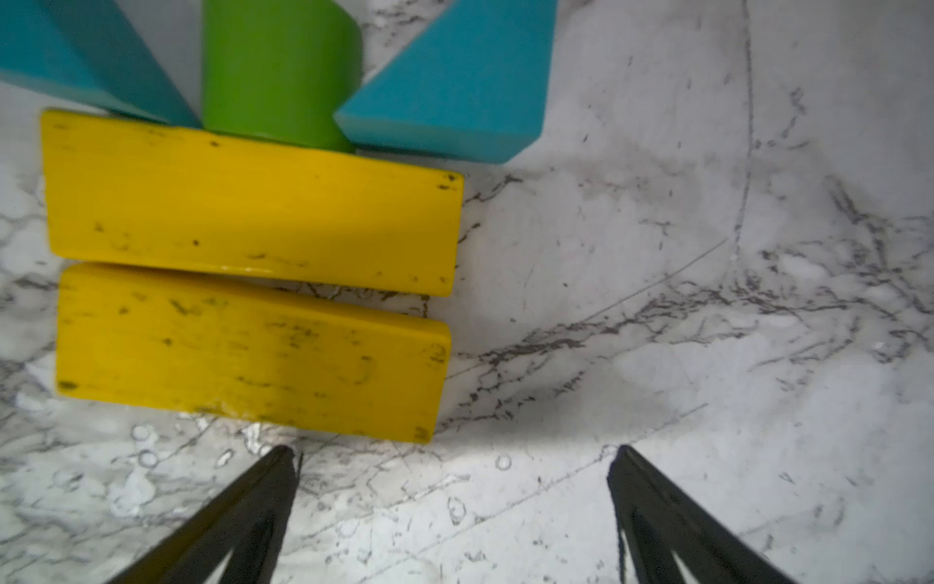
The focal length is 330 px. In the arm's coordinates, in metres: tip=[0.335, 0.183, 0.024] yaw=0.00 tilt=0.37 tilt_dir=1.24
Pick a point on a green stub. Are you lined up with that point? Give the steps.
Green stub: at (283, 49)
Spot straight below the gripper: (454, 446)
Error right in the image ≈ -0.040 m
Error up in the image ≈ 0.100 m
Image right, in the arm's axes = (cos(yaw), sin(yaw)) = (cos(0.00), sin(0.00)) = (1.000, 0.000)
Image up, in the arm's axes = (-sin(yaw), cos(yaw)) = (0.000, 1.000)
Move = error right × image right + error up × image up = -0.040 × (1.000, 0.000) + 0.100 × (0.000, 1.000) = (-0.040, 0.100) m
Goal = tip + move = (0.335, 0.183) + (-0.040, 0.100) = (0.295, 0.283) m
Distance to move = √((-0.040)² + 0.100²) = 0.108 m
Lined up (within 0.02 m)? 0.108 ≥ 0.02, so no
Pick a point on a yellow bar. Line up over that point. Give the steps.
Yellow bar: at (186, 199)
Spot straight below the gripper: (454, 446)
Error right in the image ≈ -0.063 m
Error up in the image ≈ 0.070 m
Image right, in the arm's axes = (cos(yaw), sin(yaw)) = (cos(0.00), sin(0.00)) = (1.000, 0.000)
Image up, in the arm's axes = (-sin(yaw), cos(yaw)) = (0.000, 1.000)
Move = error right × image right + error up × image up = -0.063 × (1.000, 0.000) + 0.070 × (0.000, 1.000) = (-0.063, 0.070) m
Goal = tip + move = (0.335, 0.183) + (-0.063, 0.070) = (0.272, 0.253) m
Distance to move = √((-0.063)² + 0.070²) = 0.094 m
Already lined up (within 0.02 m)? 0.094 ≥ 0.02, so no
